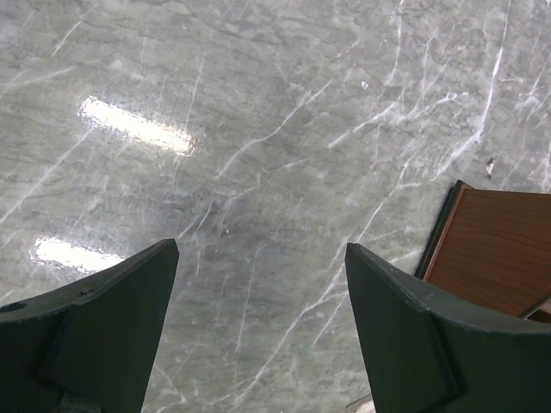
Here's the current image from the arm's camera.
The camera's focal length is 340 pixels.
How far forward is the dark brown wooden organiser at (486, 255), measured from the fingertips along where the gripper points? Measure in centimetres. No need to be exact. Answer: Roughly 7 cm.
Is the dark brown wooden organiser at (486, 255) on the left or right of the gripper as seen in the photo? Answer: Right.
